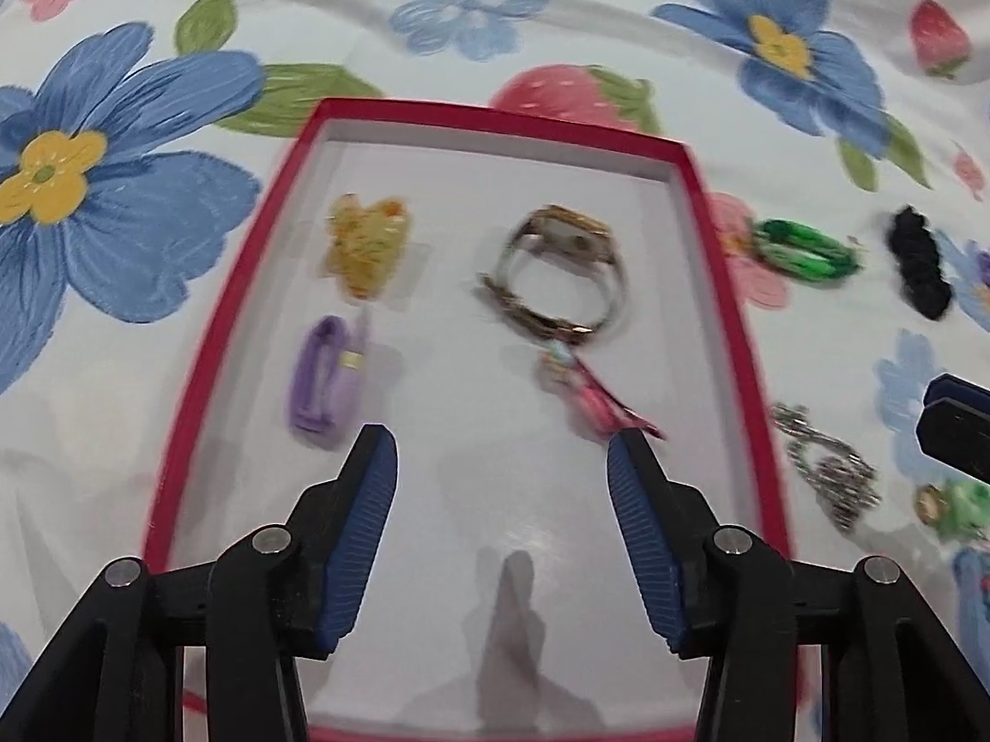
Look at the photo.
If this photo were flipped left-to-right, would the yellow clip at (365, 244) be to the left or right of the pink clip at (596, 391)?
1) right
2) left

1

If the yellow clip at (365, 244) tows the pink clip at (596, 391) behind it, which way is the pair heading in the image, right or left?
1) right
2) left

2

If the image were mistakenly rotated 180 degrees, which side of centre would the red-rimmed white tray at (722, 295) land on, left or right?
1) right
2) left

2

